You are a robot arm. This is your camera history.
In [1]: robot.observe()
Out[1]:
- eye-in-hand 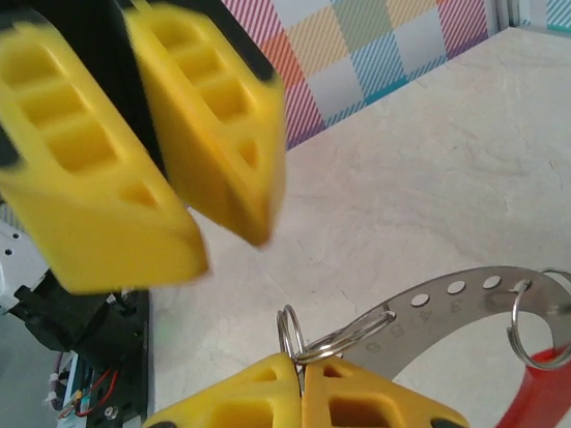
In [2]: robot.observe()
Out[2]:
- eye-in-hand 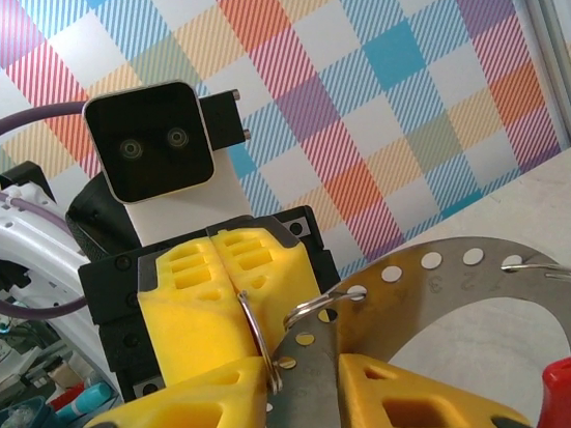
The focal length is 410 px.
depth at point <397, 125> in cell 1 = 62 centimeters
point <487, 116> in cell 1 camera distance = 54 centimeters
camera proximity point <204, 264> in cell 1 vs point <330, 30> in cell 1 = Point <204, 264> in cell 1
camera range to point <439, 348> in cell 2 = 50 centimeters
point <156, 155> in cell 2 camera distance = 16 centimeters
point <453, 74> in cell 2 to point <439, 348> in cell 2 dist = 49 centimeters
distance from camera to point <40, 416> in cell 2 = 74 centimeters
